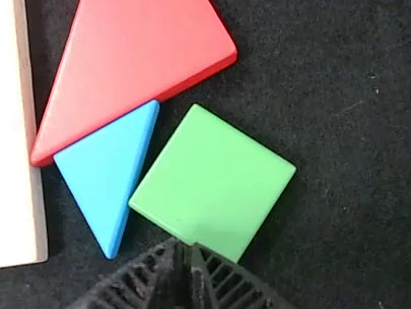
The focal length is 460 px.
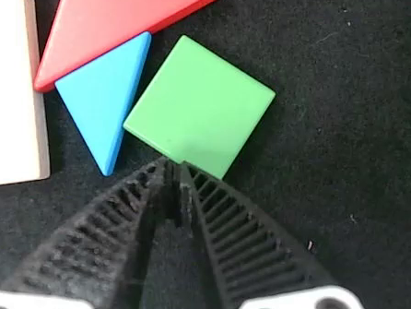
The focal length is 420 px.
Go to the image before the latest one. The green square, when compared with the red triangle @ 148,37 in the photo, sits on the right.
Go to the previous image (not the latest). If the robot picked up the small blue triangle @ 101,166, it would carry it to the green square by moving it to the right in the frame.
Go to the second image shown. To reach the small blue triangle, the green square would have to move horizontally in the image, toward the left.
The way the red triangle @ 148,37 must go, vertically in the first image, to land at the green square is down.
